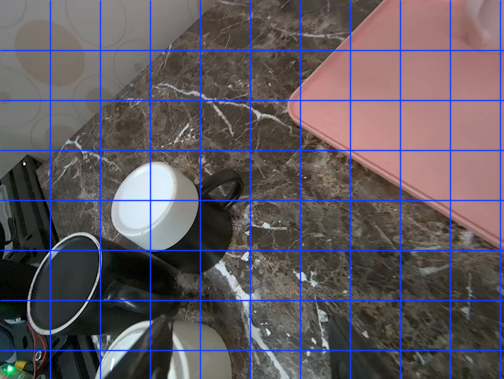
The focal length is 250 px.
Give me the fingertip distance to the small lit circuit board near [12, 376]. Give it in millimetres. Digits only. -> 346
